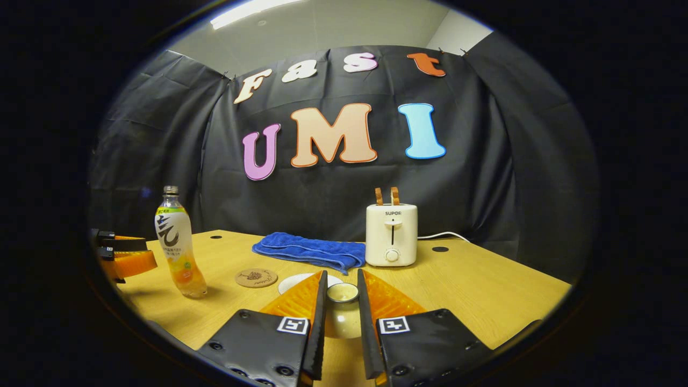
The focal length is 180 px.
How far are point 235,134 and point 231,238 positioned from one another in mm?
758

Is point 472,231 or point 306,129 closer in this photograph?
point 472,231

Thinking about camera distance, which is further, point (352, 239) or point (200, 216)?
point (200, 216)

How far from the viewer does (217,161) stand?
86.2cm

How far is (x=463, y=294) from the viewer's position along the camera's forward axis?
0.688 feet

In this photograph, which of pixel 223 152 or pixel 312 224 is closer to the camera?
pixel 312 224

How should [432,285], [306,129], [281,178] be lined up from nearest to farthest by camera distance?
[432,285] < [306,129] < [281,178]

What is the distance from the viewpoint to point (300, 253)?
18.19 inches

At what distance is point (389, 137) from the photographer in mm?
707

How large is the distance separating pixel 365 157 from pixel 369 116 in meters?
0.226

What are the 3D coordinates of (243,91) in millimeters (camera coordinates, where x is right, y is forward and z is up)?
(-758, 896, 907)

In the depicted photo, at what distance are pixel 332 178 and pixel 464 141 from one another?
0.627m

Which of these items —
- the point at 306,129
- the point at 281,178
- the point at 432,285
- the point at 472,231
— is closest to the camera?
the point at 432,285

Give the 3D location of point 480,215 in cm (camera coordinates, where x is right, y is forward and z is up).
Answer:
(58.0, 56.3, -8.4)

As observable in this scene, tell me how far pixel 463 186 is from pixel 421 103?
1.583 feet

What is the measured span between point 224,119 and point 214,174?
0.475 meters

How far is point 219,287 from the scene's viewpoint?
23.8 centimetres

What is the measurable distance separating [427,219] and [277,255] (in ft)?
1.908

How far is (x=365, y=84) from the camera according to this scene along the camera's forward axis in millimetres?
715

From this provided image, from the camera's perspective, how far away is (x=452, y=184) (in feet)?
1.975

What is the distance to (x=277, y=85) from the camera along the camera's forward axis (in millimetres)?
824

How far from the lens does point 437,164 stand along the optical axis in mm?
635

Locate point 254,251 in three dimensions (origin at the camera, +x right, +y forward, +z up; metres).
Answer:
(-0.307, 0.506, -0.207)
